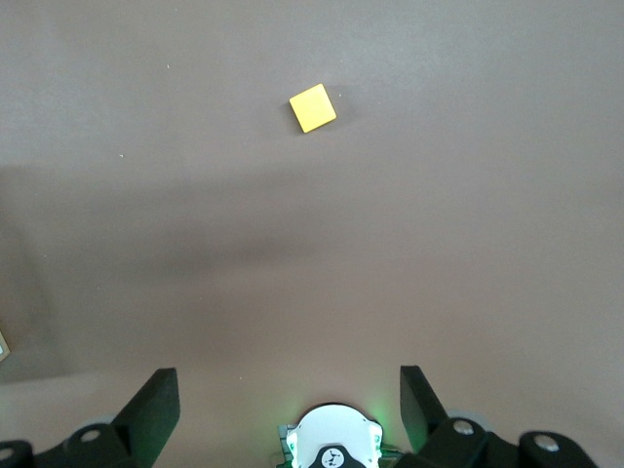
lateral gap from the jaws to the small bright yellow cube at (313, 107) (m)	0.013 right
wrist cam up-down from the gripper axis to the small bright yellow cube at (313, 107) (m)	0.193 up
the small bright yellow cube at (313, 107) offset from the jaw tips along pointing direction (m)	0.380
